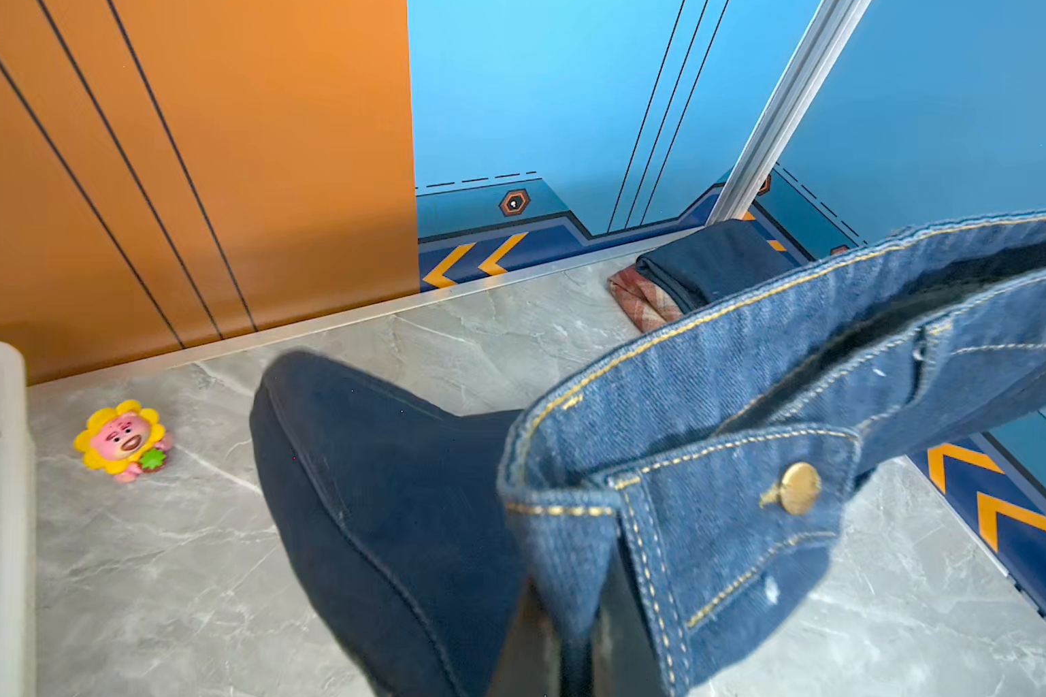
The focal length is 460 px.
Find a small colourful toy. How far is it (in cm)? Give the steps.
Pixel: (126, 444)
Opposite edges: (106, 408), (138, 475)
Span in the image = sqrt((138 - 106)^2 + (475 - 408)^2) = 74 px
Physical span ≈ 6.3 cm
Depth = focal length * physical span / span in the image = 460 * 6.3 / 74 = 39.2 cm
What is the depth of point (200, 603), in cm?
38.8
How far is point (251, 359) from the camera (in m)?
0.529
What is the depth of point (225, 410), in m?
0.488
